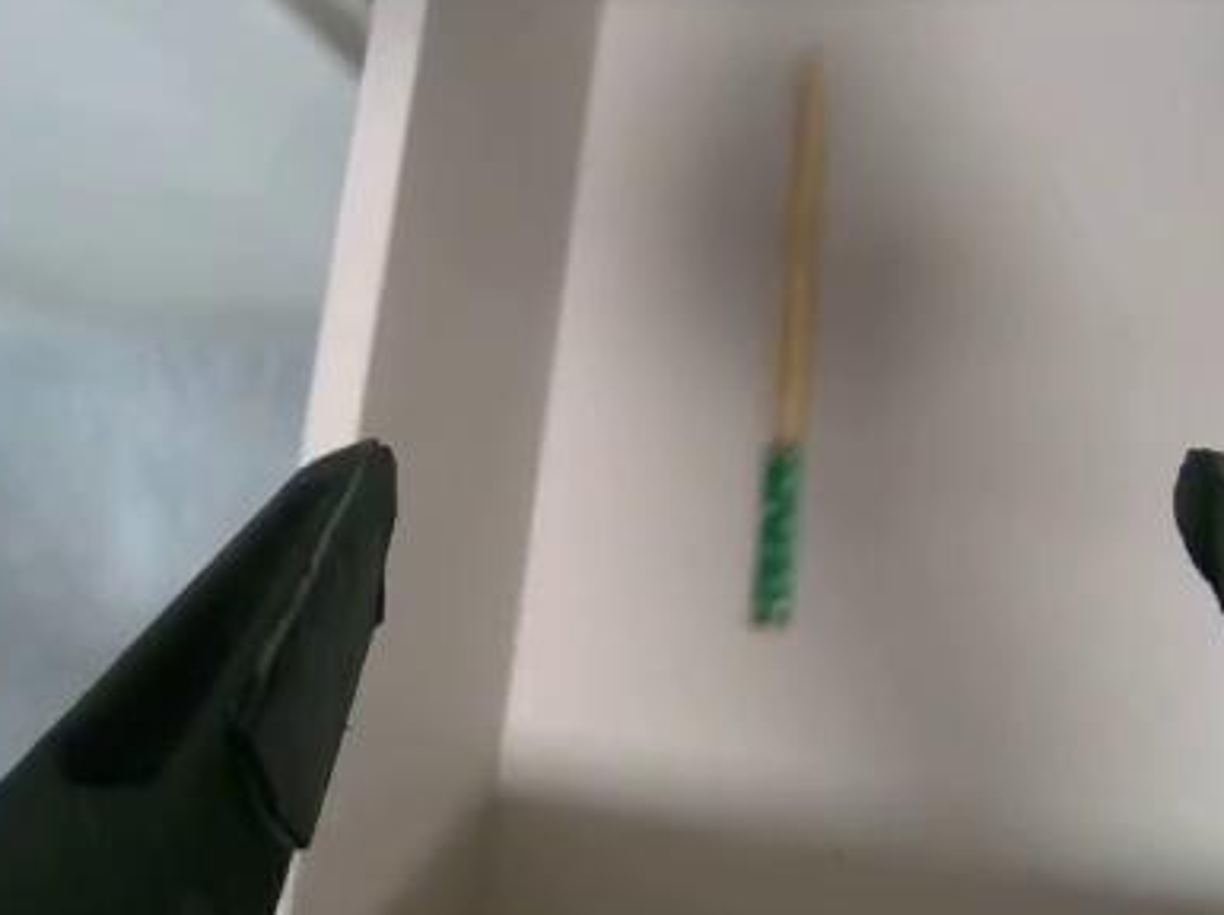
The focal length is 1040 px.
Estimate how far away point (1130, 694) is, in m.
0.379
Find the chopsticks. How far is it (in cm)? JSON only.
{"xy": [790, 347], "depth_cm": 41.5}
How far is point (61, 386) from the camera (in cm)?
94.7
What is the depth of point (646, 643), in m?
0.423
